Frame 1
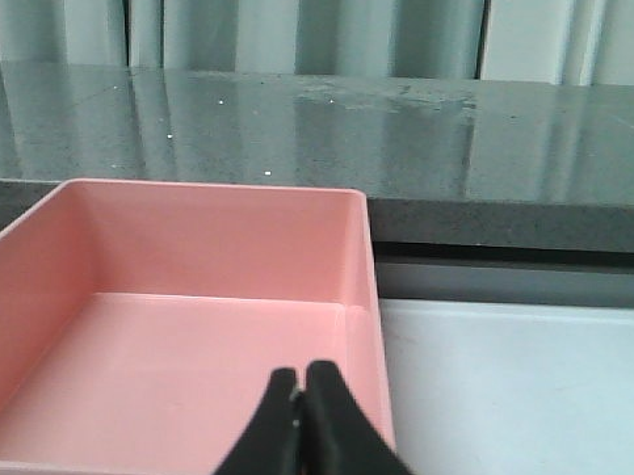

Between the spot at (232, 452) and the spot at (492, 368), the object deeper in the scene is the spot at (492, 368).
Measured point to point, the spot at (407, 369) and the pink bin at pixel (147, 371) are 7.2 inches apart.
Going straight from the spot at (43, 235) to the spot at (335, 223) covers 8.6 inches.
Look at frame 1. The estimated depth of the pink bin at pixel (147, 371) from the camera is 17.4 inches.
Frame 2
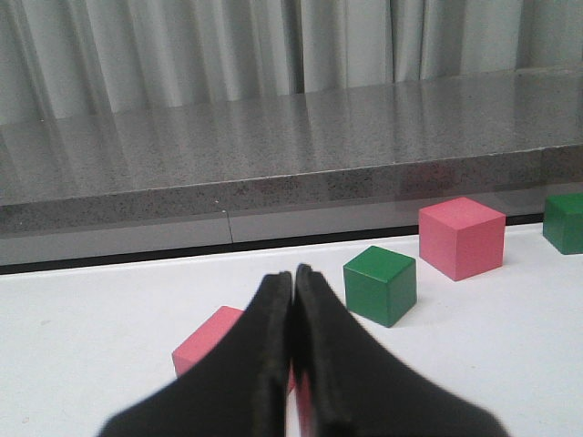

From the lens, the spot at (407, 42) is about 42.8 inches away.
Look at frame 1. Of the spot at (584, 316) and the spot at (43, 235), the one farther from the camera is the spot at (584, 316).
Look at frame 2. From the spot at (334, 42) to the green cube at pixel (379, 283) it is 34.5 inches.
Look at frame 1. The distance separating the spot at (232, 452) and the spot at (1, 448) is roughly 13.5 inches.
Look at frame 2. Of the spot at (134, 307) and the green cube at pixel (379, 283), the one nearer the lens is the green cube at pixel (379, 283).
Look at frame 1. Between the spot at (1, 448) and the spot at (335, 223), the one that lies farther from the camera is the spot at (335, 223).
